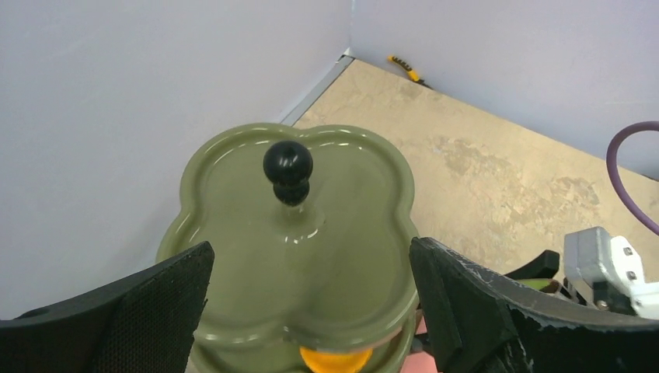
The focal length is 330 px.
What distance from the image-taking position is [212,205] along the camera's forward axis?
252mm

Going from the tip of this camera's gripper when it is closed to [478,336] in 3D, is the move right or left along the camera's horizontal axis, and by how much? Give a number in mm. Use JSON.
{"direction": "right", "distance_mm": 45}

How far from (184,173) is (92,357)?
20.5 cm

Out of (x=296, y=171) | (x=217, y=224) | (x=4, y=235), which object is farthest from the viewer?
(x=4, y=235)

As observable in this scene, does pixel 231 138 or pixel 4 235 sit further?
pixel 4 235

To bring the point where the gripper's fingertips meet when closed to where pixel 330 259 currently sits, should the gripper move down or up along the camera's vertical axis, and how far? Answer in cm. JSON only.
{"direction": "down", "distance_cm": 2.4}

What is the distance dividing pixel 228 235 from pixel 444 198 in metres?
0.412

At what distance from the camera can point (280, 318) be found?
211mm

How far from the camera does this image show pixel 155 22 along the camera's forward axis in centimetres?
34.9

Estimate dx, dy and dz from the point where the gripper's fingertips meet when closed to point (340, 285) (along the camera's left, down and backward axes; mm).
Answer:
(-12, 40, -78)

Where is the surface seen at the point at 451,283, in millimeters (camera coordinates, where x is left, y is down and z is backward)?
(-37, 29, -105)

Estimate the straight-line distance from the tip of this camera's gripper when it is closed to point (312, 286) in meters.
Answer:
0.087

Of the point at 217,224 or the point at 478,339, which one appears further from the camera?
the point at 217,224

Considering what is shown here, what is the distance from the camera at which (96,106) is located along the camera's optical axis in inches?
13.18

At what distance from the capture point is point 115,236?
0.420 metres

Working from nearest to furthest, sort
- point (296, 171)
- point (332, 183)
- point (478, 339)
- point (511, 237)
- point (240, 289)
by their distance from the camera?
point (478, 339) < point (296, 171) < point (240, 289) < point (332, 183) < point (511, 237)

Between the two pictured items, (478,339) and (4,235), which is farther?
(4,235)

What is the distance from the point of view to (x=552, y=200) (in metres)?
0.567

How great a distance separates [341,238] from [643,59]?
0.600m

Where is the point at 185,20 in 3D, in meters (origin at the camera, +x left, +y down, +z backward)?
(0.171, -0.194, -0.379)

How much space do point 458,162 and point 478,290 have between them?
0.554 metres

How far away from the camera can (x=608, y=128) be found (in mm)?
615

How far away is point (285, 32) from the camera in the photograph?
1.815 ft

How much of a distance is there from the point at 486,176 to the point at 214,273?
514mm

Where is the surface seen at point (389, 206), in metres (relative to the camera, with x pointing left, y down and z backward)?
(-0.043, 0.013, -0.261)

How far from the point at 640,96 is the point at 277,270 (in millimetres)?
673

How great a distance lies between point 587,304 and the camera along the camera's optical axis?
215mm
